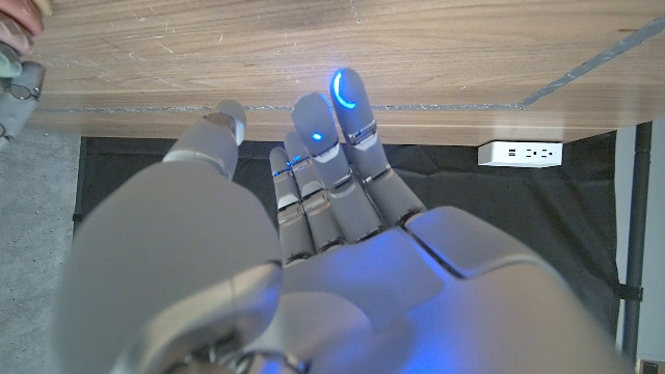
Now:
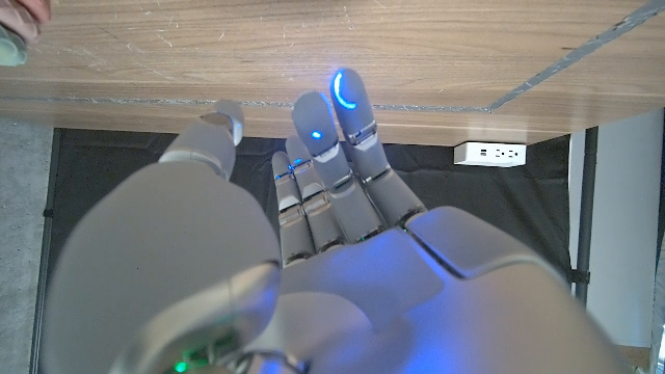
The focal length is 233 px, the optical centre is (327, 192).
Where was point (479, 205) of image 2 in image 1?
[507, 209]
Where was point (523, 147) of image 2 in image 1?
[558, 145]
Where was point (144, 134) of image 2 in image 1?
[162, 141]
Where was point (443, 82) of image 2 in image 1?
[466, 78]
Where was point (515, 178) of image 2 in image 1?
[549, 179]
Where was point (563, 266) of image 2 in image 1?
[609, 280]
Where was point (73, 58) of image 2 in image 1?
[82, 70]
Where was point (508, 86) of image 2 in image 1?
[545, 79]
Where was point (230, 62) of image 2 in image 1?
[232, 67]
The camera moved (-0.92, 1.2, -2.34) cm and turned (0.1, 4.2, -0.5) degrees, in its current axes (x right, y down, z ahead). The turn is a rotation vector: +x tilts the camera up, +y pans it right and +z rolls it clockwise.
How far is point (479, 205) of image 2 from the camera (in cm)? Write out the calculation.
Match in image 1: (507, 209)
Lens distortion: small
With the camera's turn undone = (507, 209) rotated by (-0.1, -4.2, 0.5) degrees = (481, 210)
Parallax in y = 210 - 205 = 5 px, too small to triangulate
Depth by eye: about 61.9 cm
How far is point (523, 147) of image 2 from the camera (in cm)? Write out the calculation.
Match in image 1: (558, 145)
Lens distortion: small
With the camera's turn undone = (558, 145) rotated by (-0.1, -4.2, 0.5) degrees = (527, 150)
Parallax in x = 527 - 523 = 4 px, too small to triangulate
Depth by eye: about 55.3 cm
